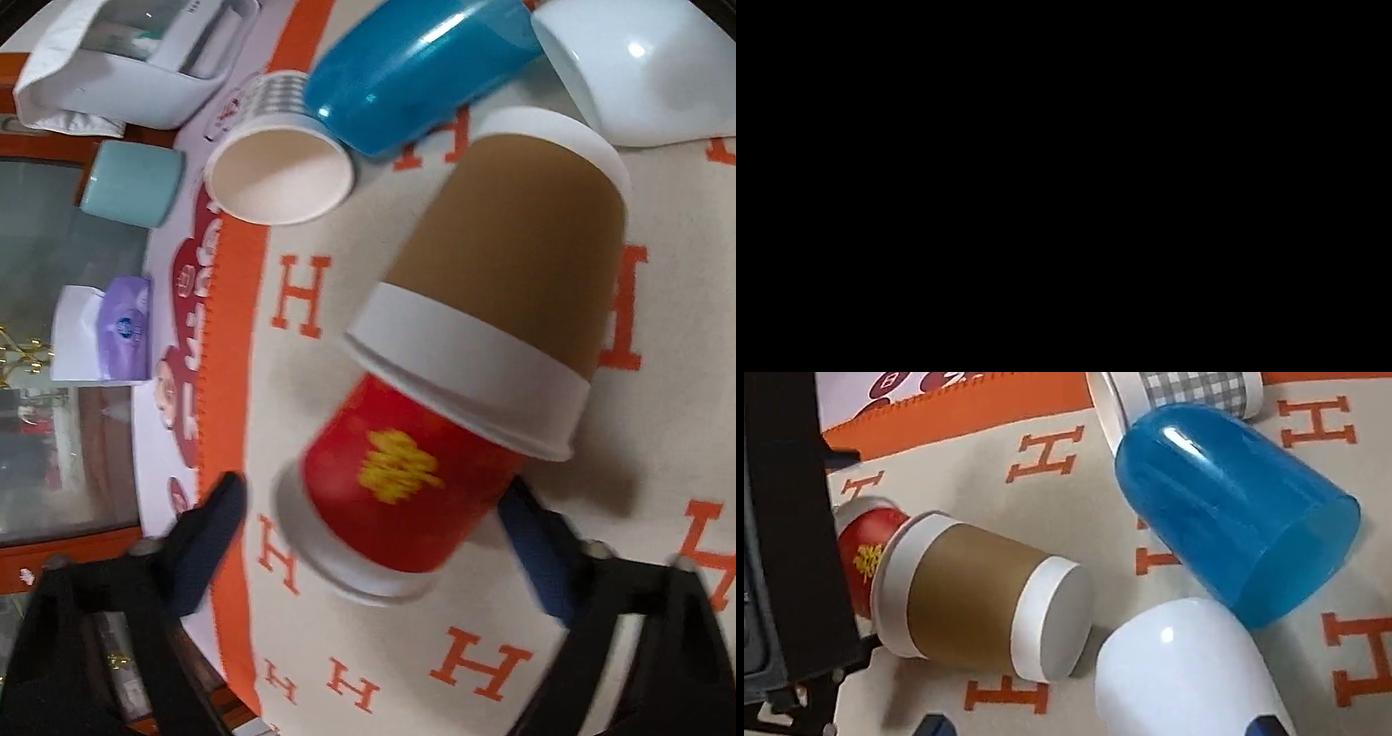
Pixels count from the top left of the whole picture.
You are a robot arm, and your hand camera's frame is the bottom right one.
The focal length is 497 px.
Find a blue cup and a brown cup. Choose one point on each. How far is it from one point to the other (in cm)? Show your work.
Blue cup: at (1228, 512), depth ≈ 18.0 cm
Brown cup: at (985, 602), depth ≈ 19.4 cm
Difference in the image plane ≈ 9.9 cm
Depth difference = 19.4 - 18.0 = 1.4 cm
Total distance = √(difference in the image plane² + depth difference²) = √(9.9² + 1.4²) = 10.0 cm
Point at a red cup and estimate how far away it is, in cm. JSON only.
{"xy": [866, 545], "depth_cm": 22.3}
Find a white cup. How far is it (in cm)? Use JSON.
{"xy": [1188, 731], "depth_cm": 14.2}
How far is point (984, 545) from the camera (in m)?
0.208
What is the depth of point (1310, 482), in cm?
17.2
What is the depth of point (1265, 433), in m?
0.268
